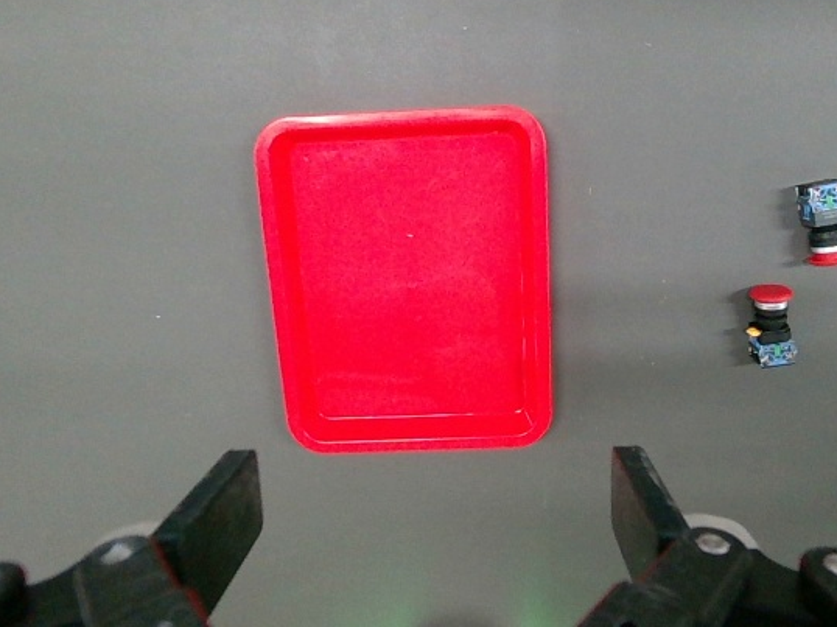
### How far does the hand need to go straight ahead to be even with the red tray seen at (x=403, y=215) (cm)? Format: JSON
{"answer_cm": 42.9}

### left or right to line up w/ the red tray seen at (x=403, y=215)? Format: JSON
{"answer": "left"}

